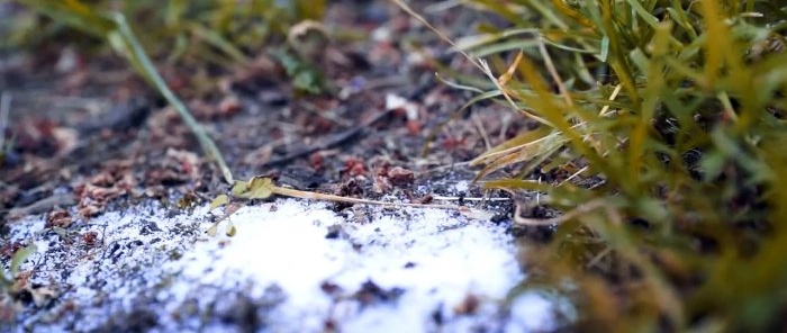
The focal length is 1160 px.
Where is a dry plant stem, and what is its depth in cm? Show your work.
Position in the image: (354, 199)
Edge pixels: (271, 188), (467, 208)
Apparent span = √((467 − 271)² + (208 − 188)²) = 197 px
True span ≈ 6.0 cm
Distance from the camera = focal length × true span / apparent span = 1160 × 6.0 / 197 = 35.3 cm
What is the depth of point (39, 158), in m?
0.438
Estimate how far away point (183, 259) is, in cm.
33.1
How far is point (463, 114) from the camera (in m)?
0.421
